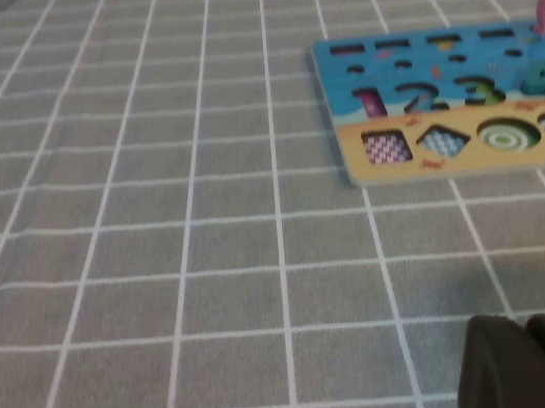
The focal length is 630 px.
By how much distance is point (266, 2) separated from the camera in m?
0.54

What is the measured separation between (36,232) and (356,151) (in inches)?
7.01

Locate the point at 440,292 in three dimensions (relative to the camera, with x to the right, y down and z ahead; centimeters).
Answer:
(7.4, 3.9, 27.8)

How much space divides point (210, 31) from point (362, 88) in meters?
0.15

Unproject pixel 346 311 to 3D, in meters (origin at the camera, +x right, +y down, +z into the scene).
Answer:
(0.032, 0.047, 0.273)

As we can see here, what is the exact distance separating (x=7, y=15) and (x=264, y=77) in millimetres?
265

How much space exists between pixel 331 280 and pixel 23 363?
0.14m

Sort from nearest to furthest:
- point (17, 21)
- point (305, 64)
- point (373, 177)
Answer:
point (373, 177), point (305, 64), point (17, 21)

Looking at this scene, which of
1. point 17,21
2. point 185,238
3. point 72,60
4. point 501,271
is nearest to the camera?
point 501,271

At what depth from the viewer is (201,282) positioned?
0.963 ft

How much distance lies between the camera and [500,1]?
0.51 m

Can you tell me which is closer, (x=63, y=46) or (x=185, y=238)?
(x=185, y=238)

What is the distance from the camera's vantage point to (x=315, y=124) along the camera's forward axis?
39.2 cm

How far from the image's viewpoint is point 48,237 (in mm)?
328

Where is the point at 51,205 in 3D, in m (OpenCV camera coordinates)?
(-0.120, 0.001, 0.348)

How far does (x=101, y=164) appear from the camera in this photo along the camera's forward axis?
37.5cm

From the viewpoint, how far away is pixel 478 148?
13.94 inches

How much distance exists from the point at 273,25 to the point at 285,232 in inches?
9.65

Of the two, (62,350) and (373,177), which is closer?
(62,350)

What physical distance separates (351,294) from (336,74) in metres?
0.20

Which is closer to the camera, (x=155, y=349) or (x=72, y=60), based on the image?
(x=155, y=349)

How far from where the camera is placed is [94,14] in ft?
1.80

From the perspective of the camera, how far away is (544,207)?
317 millimetres
